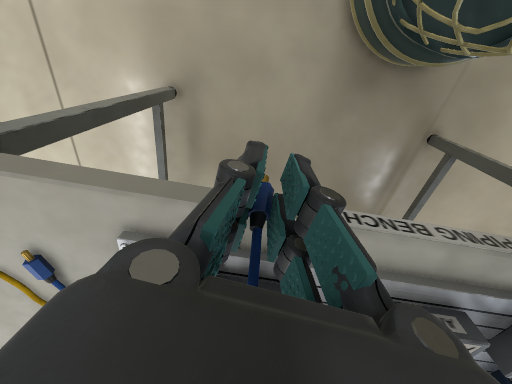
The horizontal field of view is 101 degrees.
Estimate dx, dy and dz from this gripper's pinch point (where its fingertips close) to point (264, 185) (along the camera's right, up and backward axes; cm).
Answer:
(-0.1, 0.7, -2.0)

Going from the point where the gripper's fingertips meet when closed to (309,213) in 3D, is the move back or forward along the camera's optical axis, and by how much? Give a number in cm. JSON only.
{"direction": "back", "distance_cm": 3.9}

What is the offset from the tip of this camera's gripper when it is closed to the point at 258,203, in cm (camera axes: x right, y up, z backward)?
(-0.5, -0.6, -0.9)

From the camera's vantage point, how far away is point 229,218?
6.3 centimetres

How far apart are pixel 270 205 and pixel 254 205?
0.013 meters

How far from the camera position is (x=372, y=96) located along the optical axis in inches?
33.45

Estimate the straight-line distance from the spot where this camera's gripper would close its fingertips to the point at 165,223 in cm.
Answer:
12.0

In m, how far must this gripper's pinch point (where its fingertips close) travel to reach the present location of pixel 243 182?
0.052

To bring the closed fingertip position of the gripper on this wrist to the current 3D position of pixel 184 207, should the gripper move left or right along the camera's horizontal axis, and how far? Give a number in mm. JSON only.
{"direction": "left", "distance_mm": 71}

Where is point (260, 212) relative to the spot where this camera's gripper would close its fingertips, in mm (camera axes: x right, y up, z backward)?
(-4, -11, -6)

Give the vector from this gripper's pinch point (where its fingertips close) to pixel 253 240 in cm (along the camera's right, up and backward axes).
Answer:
(-0.8, -2.7, 0.3)

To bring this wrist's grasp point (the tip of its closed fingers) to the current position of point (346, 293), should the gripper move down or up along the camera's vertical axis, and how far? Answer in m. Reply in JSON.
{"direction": "down", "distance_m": 0.027}

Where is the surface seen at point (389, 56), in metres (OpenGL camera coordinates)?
(0.451, 0.458, -0.713)

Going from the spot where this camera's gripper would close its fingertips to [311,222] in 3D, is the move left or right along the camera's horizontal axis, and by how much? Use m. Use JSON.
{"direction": "right", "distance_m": 0.017}

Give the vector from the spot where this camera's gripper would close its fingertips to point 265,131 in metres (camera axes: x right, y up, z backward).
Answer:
(0.036, 0.273, -0.817)

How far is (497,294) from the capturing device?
214 millimetres

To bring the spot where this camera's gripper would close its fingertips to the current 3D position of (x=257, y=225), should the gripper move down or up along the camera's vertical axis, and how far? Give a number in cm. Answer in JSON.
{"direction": "down", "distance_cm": 1.9}

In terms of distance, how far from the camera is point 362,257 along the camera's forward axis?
0.198ft

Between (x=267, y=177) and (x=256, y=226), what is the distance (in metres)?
0.045
